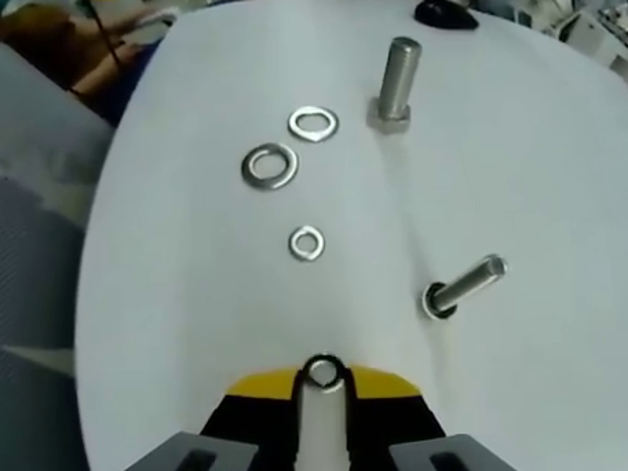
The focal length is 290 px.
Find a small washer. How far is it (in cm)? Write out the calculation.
Position in the image: (310, 135)
Edges: (288, 124), (338, 124)
Apparent size = 338 - 288 = 50 px
Real size ≈ 3.5 cm
Depth = focal length · real size / apparent size = 290 · 3.5 / 50 = 20.3 cm
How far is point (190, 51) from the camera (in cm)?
25.9
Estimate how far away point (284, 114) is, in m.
0.201
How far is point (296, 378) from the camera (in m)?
0.098
